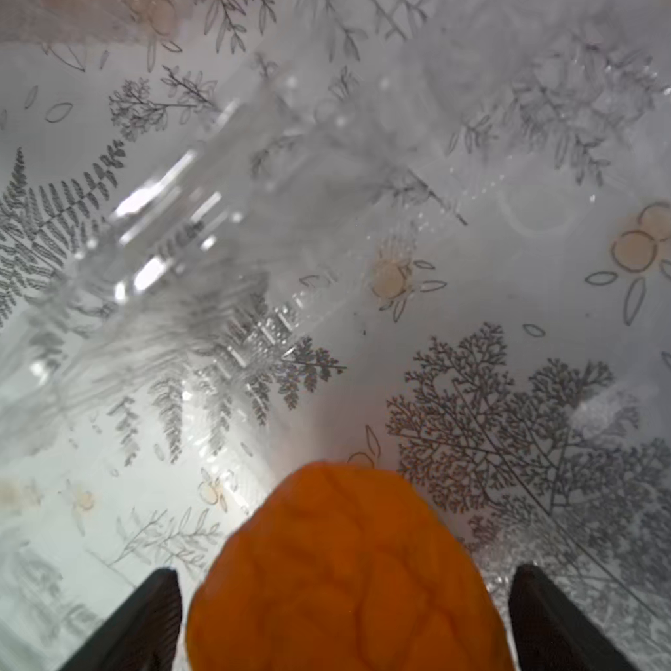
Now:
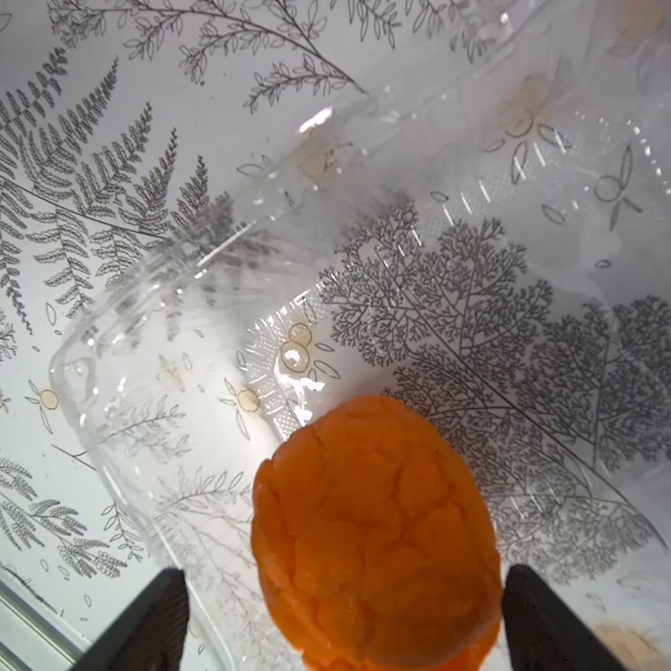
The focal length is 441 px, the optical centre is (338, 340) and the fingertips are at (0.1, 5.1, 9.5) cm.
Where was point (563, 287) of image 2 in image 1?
out of view
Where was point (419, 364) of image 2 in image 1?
[499, 515]
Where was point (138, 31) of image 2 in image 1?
[201, 128]
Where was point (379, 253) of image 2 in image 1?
[458, 387]
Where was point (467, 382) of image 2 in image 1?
[558, 544]
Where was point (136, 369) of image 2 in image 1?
[174, 480]
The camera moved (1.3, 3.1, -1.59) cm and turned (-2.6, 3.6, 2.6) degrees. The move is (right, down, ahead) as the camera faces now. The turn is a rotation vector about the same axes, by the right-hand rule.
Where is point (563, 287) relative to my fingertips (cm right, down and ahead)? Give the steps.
Match in image 1: out of view, so can't triangulate
Estimated depth ~ 13.1 cm
Right of the camera = (x - centre x) * depth / focal length = (563 - 338) * 13.1 / 441 = 6.7 cm
Down from the camera = (y - centre y) * depth / focal length = (287 - 340) * 13.1 / 441 = -1.6 cm
Offset = (right, down, depth) - fingertips = (6.7, -1.6, 13.1) - (0.1, 5.1, 9.5) = (6.6, -6.7, 3.6) cm
Would closing now pinch that exact spot? no
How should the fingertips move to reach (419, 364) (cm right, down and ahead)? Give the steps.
Match in image 1: (499, 515)
Lens distortion: small
Without the rotation = (499, 515) rotated by (2.6, -3.6, -2.6) degrees = (473, 482)
Parallax in y = 482 - 364 = 118 px
Pixels from centre = 482 - 340 = 142 px
Depth = (focal length * move down - pixels from centre * move ahead) / parallax = (441 * 3.1 - 142 * (-1.59)) / 118 = (1367.1 - (-225.78)) / 118 = 1592.88 / 118 = 13.5 cm
Right of the camera = (x - centre x) * depth / focal length = (419 - 338) * 13.5 / 441 = 2.5 cm
Down from the camera = (y - centre y) * depth / focal length = (364 - 340) * 13.5 / 441 = 0.7 cm
Offset = (right, down, depth) - fingertips = (2.5, 0.7, 13.5) - (0.1, 5.1, 9.5) = (2.4, -4.4, 4.0) cm
Would closing now pinch that exact spot? no
